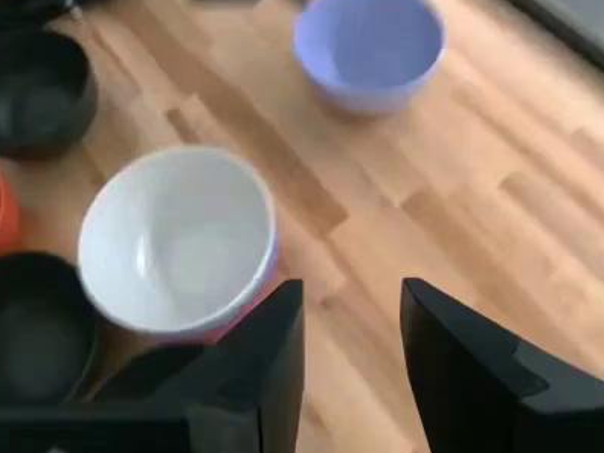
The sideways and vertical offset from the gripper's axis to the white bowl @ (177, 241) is 13 centimeters to the left and 13 centimeters down.
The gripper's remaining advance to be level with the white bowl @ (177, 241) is 32 centimeters.
